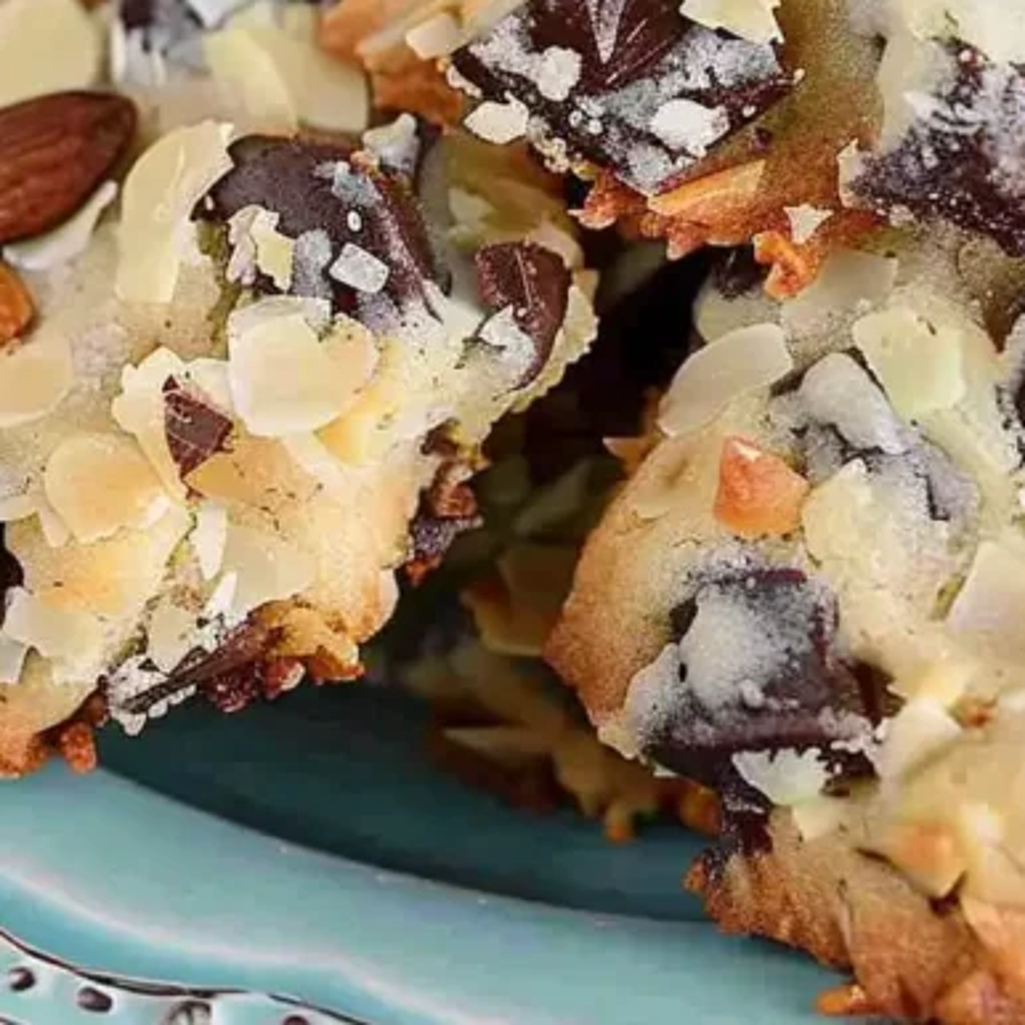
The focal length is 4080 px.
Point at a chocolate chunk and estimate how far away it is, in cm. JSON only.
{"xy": [625, 59], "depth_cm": 30.1}
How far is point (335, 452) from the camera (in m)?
0.306
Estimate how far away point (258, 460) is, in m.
0.308
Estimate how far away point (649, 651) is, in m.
0.304
